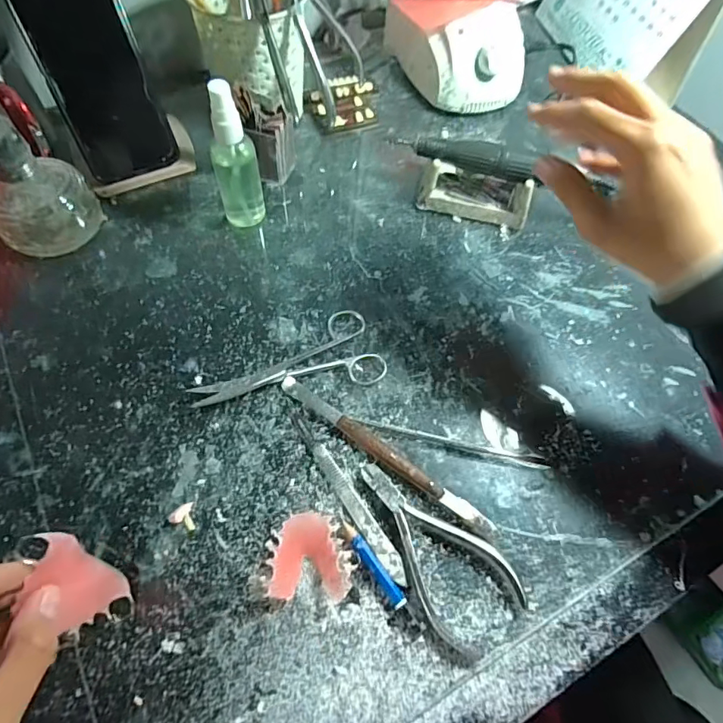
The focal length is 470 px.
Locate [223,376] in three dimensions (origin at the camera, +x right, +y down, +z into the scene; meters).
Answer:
(-0.100, 0.011, 0.344)

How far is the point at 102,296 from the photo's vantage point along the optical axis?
0.371 m

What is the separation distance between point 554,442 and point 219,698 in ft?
0.847

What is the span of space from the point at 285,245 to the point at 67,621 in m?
0.297

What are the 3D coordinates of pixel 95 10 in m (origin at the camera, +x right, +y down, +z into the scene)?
(-0.205, -0.271, 0.365)

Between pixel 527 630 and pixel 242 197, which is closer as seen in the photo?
pixel 527 630

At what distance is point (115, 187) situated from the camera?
42.0 centimetres

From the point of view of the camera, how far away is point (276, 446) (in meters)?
0.322

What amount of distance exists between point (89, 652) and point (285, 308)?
24.8 centimetres

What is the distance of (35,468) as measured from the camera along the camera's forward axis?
306 millimetres

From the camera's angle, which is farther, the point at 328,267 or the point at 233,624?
the point at 328,267

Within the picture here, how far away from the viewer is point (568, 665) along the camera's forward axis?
0.896 feet

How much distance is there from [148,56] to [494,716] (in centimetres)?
63.1

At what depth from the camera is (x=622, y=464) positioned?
1.088 ft

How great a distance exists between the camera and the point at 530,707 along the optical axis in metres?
0.263

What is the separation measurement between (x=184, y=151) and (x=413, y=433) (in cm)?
33.2

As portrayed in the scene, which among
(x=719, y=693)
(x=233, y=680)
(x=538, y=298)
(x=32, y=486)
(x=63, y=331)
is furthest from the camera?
(x=719, y=693)

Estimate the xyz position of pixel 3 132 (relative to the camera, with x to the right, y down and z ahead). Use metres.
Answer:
(-0.239, -0.153, 0.317)

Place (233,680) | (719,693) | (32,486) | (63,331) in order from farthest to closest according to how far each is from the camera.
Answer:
(719,693) > (63,331) > (32,486) > (233,680)

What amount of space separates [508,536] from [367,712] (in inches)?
5.01

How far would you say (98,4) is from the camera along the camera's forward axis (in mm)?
364

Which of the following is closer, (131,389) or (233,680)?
(233,680)

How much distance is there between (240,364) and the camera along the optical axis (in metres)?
0.350
